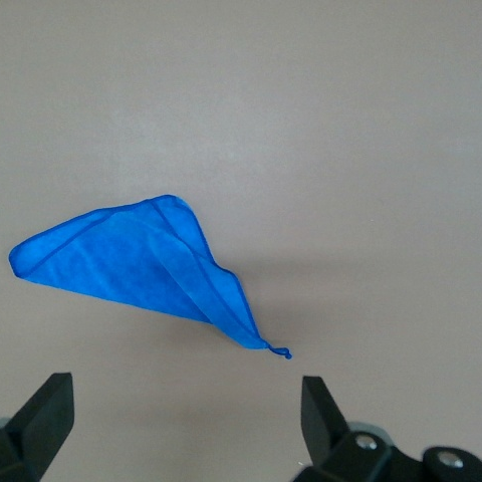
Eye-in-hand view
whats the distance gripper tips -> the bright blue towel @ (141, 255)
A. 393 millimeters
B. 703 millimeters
A

